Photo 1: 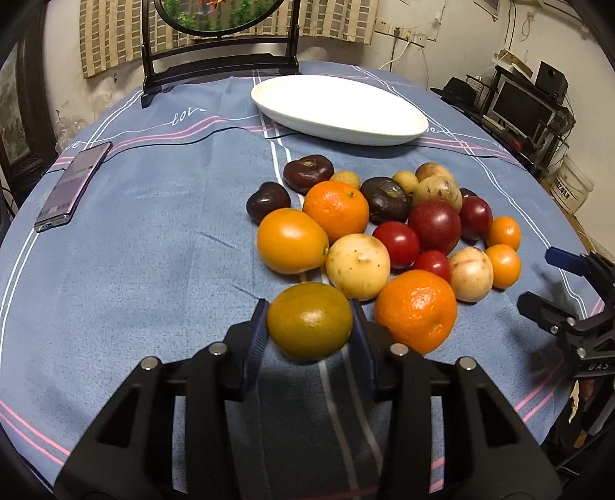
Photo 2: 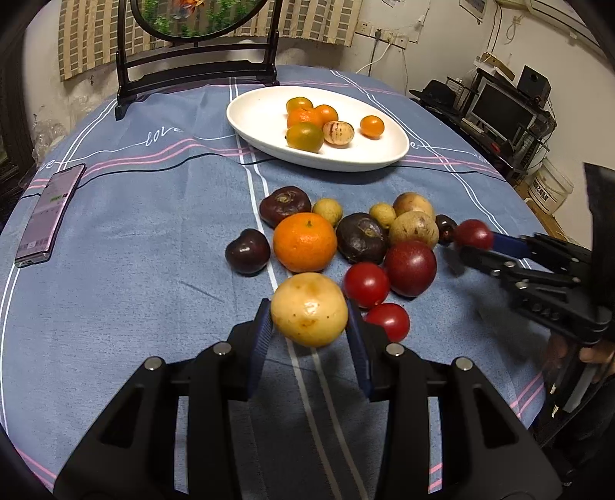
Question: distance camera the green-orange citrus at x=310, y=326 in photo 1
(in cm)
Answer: Roughly 9.2 centimetres

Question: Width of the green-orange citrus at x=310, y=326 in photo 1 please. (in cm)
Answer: Roughly 3.8 centimetres

